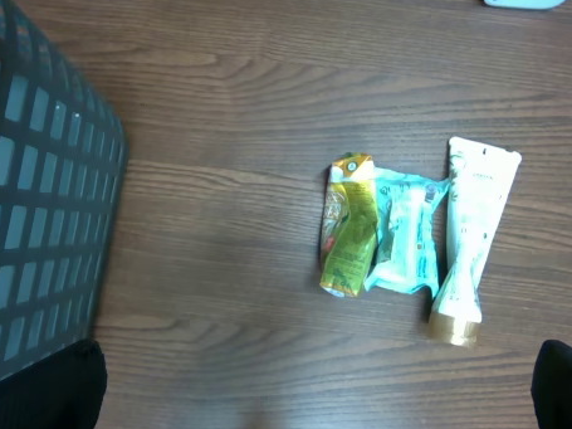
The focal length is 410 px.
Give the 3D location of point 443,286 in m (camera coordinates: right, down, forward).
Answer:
(0.152, 0.069, 0.385)

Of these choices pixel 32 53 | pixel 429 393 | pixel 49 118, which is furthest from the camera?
pixel 429 393

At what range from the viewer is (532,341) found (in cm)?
41.9

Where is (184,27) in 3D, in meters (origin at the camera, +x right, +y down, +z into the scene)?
(-0.110, -0.204, 0.452)

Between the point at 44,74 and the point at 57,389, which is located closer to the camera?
the point at 57,389

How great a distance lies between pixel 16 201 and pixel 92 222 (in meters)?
0.116

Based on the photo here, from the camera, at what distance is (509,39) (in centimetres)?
43.8

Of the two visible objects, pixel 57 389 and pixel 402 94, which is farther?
pixel 402 94

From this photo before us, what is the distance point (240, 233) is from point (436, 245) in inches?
8.09

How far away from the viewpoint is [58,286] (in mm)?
318

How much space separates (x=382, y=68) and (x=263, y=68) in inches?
5.13

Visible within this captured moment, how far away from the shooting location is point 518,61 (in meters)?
0.436

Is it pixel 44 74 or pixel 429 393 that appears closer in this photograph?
pixel 44 74

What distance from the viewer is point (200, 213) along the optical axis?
0.440 metres

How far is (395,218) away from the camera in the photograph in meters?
0.398

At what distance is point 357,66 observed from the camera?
443 millimetres

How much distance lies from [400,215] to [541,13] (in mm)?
289

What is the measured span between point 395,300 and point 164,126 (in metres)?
0.309

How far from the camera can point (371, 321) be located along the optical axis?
1.401ft

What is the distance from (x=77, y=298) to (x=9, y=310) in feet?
0.334

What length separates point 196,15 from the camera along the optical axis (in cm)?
45.3

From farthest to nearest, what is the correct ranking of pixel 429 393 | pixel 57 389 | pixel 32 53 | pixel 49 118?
pixel 429 393 > pixel 49 118 > pixel 32 53 > pixel 57 389

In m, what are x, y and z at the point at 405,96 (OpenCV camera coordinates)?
(0.131, -0.129, 0.439)
